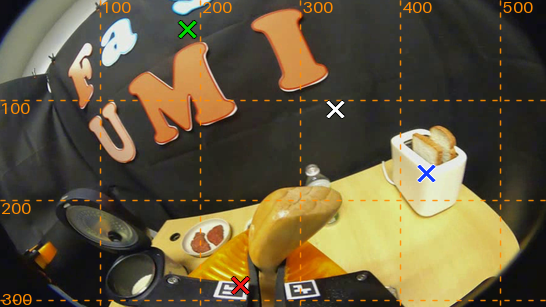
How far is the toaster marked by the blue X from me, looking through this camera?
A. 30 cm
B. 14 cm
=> A. 30 cm
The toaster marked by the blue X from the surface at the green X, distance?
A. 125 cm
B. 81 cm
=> B. 81 cm
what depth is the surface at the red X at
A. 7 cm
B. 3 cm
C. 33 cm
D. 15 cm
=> A. 7 cm
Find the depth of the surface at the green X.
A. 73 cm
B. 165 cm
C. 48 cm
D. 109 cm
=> C. 48 cm
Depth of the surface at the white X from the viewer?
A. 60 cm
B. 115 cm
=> A. 60 cm
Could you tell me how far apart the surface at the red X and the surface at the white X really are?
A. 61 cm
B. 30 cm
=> A. 61 cm
